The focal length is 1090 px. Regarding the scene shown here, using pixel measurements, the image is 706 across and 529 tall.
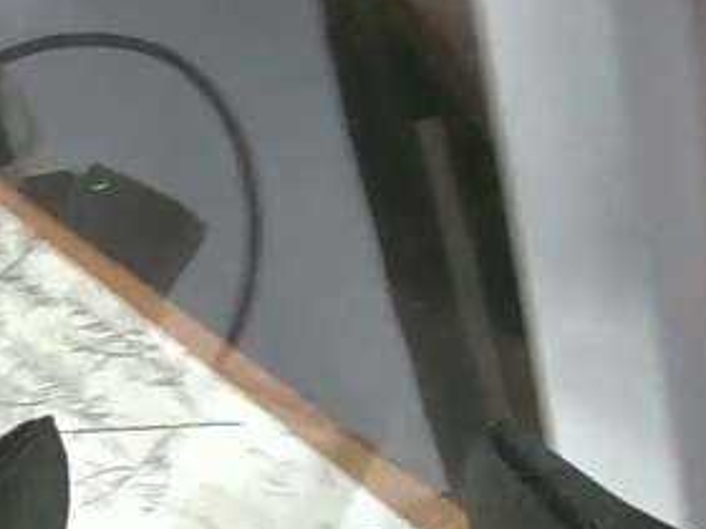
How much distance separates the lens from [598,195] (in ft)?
0.512

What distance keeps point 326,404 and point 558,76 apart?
0.097m

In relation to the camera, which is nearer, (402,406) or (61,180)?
(402,406)

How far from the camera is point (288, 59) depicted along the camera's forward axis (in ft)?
0.669

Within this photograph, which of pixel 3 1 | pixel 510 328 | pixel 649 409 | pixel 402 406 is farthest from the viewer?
pixel 3 1

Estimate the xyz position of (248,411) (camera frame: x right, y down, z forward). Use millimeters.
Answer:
(-24, 33, 244)

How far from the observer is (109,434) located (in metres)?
0.279

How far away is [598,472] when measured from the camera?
16.5cm

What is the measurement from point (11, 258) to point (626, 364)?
177 mm

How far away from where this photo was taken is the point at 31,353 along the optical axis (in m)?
0.289

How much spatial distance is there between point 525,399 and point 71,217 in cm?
12.0

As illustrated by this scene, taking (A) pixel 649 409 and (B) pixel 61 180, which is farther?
(B) pixel 61 180

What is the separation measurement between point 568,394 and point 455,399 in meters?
0.043

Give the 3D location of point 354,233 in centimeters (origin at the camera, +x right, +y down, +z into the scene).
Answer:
(0.0, -0.6, 20.7)

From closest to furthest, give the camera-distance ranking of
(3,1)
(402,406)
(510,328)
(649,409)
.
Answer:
(649,409)
(510,328)
(402,406)
(3,1)

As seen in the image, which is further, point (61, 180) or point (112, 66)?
point (61, 180)

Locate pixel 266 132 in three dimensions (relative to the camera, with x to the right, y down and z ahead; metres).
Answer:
(-0.017, -0.026, 0.213)

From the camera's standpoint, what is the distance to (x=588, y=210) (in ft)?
0.516

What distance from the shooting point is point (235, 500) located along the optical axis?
25.6cm

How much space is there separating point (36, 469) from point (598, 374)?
82 millimetres

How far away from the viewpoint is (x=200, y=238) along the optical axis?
0.232 meters

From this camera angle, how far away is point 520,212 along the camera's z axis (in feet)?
0.534
